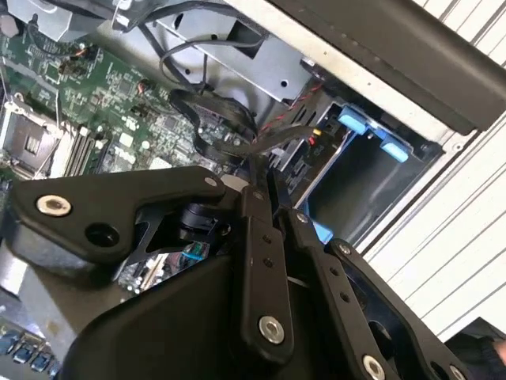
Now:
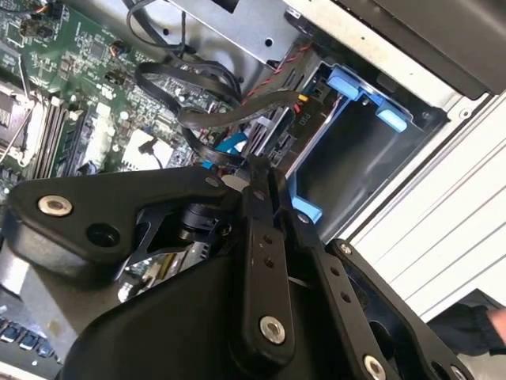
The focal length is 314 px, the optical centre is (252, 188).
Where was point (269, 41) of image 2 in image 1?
[284, 82]
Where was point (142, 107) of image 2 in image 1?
[162, 137]
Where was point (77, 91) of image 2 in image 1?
[103, 122]
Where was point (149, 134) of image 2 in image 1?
[168, 162]
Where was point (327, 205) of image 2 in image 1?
[337, 227]
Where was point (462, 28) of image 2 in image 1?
[451, 78]
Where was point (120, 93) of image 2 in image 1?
[143, 125]
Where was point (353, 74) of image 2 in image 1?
[361, 113]
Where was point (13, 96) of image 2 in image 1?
[45, 127]
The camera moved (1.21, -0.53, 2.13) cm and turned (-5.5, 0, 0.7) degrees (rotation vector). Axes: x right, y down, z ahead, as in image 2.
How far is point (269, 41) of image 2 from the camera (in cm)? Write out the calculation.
Match in image 1: (284, 82)
Lens distortion: small
Without the rotation = (284, 82) rotated by (5.5, 0, -0.7) degrees = (284, 47)
Parallax in x = 284 - 269 = 15 px
Pixels from centre = 284 - 252 = 32 px
Depth = (focal length × move right - pixels from centre × move ahead) / parallax = (314 × 1.21 - 32 × 2.13) / 15 = (379.94 - 68.16) / 15 = 311.78 / 15 = 20.8 cm
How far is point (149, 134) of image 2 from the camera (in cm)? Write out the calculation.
Match in image 1: (168, 162)
Lens distortion: small
Without the rotation = (168, 162) rotated by (5.5, 0, -0.7) degrees = (166, 132)
Parallax in x = 166 - 149 = 17 px
Pixels from centre = 166 - 252 = -86 px
Depth = (focal length × move right - pixels from centre × move ahead) / parallax = (314 × 1.21 - (-86) × 2.13) / 17 = (379.94 - (-183.18)) / 17 = 563.12 / 17 = 33.1 cm
